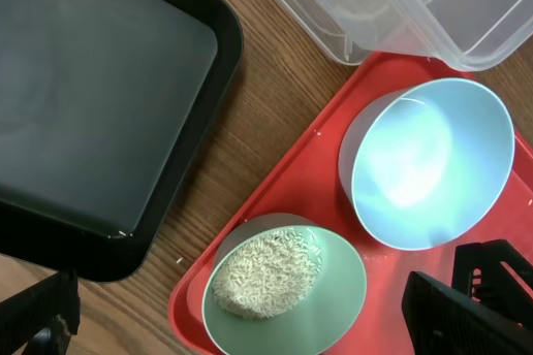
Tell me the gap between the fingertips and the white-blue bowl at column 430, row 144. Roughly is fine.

232 millimeters

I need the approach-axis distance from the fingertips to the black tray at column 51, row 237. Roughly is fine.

110 millimeters

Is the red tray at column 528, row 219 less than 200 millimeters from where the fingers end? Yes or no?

no

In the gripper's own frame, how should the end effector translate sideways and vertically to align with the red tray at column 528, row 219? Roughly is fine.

right by 266 millimeters; down by 105 millimeters

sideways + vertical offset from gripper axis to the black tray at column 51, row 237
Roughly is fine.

left by 129 millimeters; down by 67 millimeters

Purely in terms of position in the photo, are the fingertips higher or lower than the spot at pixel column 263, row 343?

higher

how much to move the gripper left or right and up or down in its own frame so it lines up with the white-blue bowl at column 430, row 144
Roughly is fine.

right by 148 millimeters; down by 26 millimeters

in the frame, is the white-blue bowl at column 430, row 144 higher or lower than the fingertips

higher

